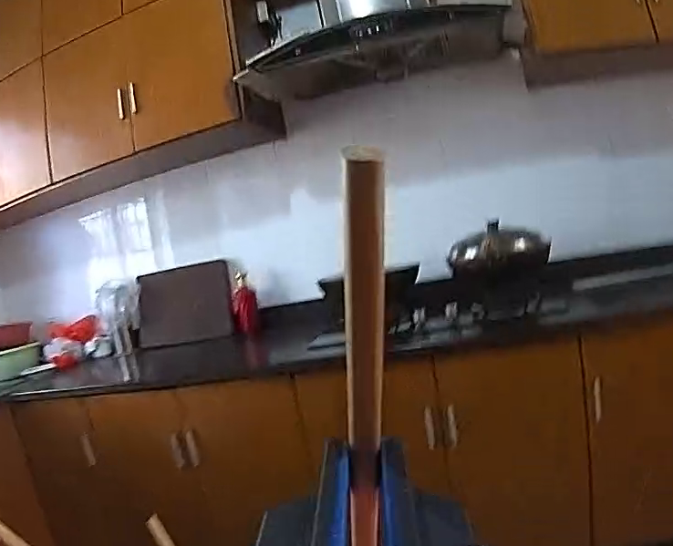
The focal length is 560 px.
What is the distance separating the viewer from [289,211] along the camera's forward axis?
206.8cm

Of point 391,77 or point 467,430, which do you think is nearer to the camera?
point 467,430

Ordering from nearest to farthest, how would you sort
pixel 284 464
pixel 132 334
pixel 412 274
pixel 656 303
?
pixel 656 303
pixel 284 464
pixel 412 274
pixel 132 334

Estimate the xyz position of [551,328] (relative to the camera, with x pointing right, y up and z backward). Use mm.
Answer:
(527, -132, -1310)

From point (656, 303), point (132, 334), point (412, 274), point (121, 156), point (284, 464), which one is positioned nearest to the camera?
point (656, 303)

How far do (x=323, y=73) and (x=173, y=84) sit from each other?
494 mm

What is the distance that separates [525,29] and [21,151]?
1876 mm

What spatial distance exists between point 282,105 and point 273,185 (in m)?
0.306

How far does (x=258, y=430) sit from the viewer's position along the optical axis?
5.014 ft

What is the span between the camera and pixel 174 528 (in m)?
1.645

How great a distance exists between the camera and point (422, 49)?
5.464ft

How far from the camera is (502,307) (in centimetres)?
152.2

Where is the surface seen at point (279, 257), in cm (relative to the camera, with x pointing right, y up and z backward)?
(-21.2, 5.9, -208.7)

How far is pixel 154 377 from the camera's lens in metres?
1.633

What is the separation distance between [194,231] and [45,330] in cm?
96.8

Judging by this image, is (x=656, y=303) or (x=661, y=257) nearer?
(x=656, y=303)

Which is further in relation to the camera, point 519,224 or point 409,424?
point 519,224

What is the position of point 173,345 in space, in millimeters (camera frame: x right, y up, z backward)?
(-632, -275, -2107)

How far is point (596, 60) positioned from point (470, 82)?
476 millimetres

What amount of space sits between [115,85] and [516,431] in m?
1.702

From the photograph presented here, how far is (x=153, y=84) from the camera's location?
1.764m

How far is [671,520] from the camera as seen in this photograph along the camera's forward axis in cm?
125.8

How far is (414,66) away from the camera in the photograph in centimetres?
181.4
